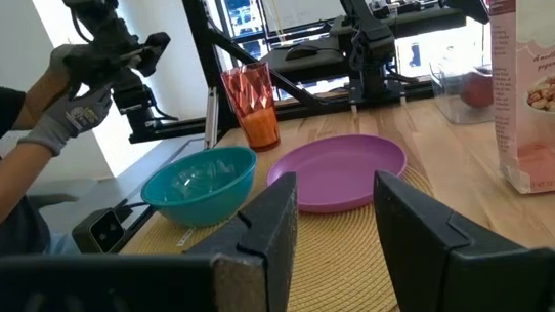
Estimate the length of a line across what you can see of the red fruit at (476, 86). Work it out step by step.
Actual size ~ 5.9 cm
Edge pixels: (476, 72), (476, 107)
Size in the image = 107 - 72 = 35 px
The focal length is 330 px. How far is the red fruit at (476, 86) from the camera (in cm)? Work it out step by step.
Distance from the camera = focal length * actual size / size in the image = 330 * 5.9 / 35 = 55.6 cm
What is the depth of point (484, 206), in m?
0.369
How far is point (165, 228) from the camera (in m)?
0.458
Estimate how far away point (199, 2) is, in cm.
70.4
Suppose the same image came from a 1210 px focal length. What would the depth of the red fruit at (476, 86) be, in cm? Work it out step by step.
Distance from the camera = focal length * actual size / size in the image = 1210 * 5.9 / 35 = 204.0 cm
